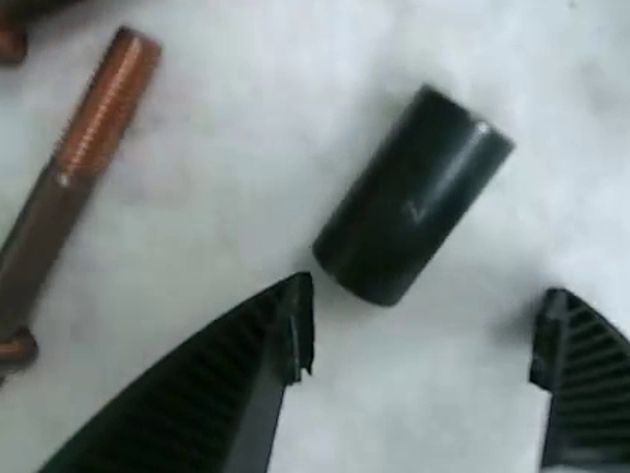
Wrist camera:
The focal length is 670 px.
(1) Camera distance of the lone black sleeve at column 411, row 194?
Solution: 4.6 inches
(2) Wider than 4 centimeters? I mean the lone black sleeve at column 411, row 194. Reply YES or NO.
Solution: NO
